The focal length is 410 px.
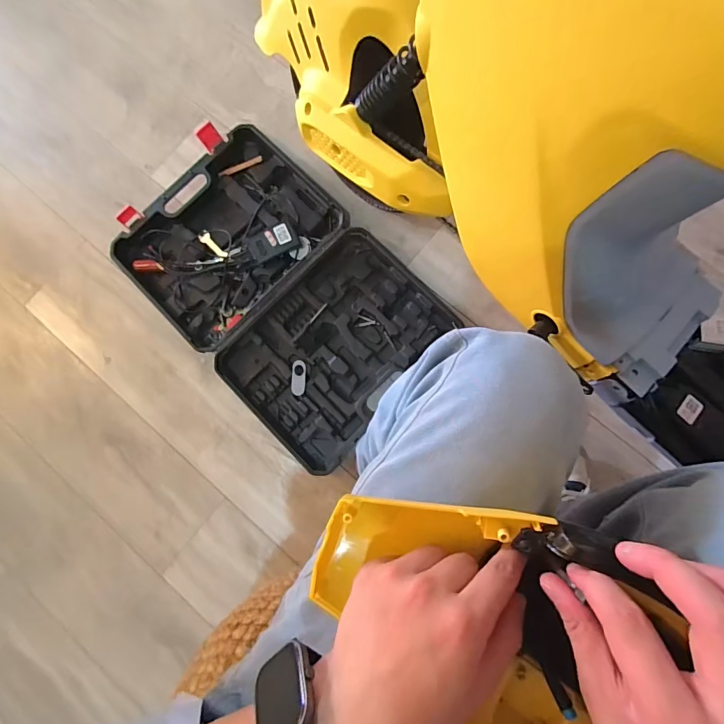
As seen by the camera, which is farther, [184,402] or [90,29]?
[90,29]

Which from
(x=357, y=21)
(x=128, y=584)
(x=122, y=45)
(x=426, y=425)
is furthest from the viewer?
(x=122, y=45)

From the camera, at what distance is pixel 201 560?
2.610ft

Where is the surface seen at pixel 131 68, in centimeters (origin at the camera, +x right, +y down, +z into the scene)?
(-52.7, -67.1, 93.4)

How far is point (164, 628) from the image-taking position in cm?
78.5

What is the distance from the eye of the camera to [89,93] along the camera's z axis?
3.044 feet

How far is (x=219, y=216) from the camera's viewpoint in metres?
0.87

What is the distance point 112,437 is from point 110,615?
0.34 meters

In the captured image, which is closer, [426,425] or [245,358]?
[426,425]

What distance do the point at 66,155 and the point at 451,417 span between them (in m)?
1.07

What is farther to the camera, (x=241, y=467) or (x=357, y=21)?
(x=241, y=467)

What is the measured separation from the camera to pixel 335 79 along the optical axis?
59.7 centimetres

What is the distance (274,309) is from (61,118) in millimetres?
679

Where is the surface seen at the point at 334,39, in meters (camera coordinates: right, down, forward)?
(-0.038, -0.449, 0.567)

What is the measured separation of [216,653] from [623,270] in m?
0.67

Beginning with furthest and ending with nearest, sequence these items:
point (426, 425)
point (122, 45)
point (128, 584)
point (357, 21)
point (122, 45)
point (128, 584)
point (357, 21)
point (426, 425)

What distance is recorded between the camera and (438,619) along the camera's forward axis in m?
0.22

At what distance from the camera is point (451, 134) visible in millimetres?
471

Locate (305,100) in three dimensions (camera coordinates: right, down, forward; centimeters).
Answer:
(-8.9, -40.8, 63.7)

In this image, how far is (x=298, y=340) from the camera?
0.82 meters

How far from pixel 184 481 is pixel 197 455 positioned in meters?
0.06

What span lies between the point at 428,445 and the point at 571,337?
34.3cm

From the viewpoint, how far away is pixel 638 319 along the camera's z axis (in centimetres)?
53.3
